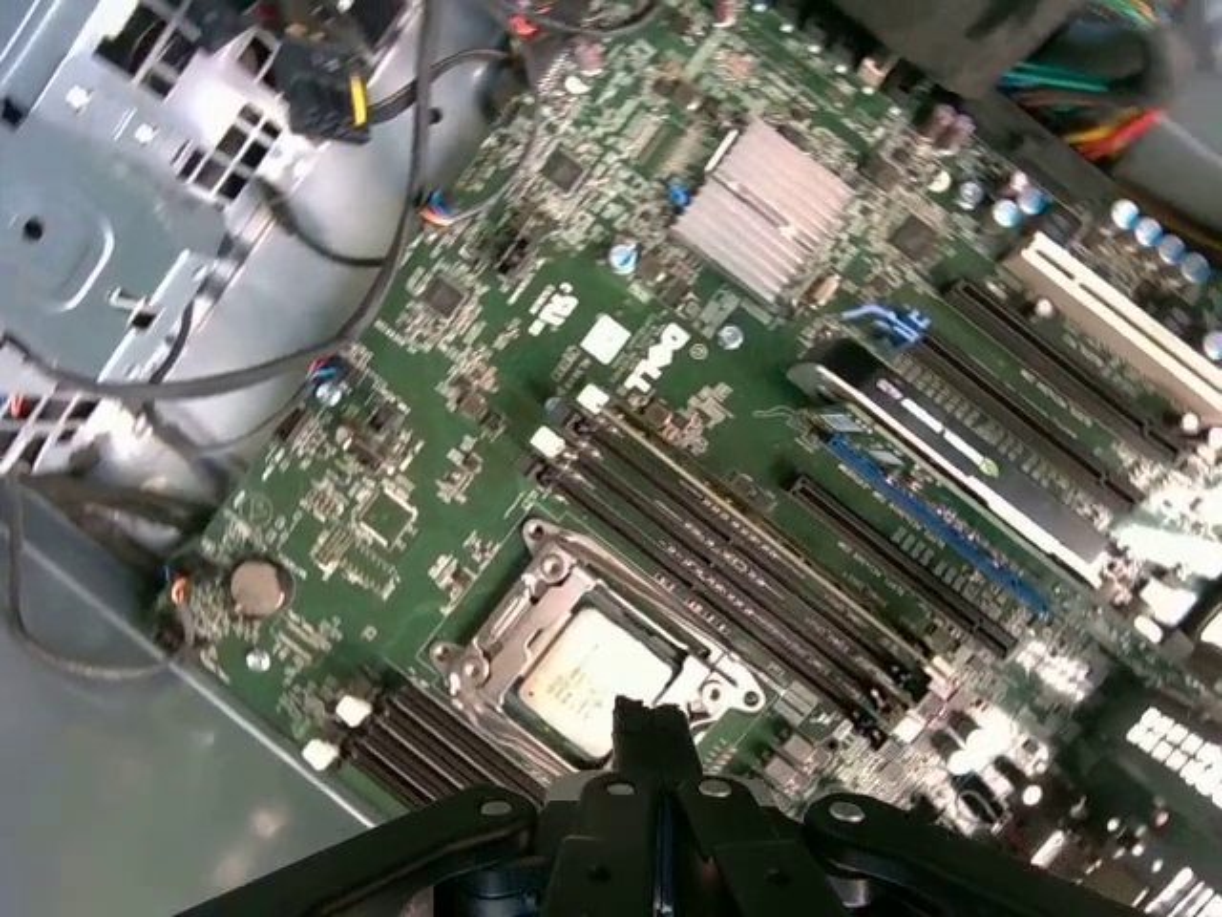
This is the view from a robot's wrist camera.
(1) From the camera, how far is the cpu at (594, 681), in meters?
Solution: Looks like 0.264 meters.
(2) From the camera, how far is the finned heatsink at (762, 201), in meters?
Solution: Looks like 0.245 meters.
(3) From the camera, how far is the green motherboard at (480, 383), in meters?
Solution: Looks like 0.268 meters.
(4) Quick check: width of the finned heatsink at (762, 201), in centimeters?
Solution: About 4.4 centimeters.
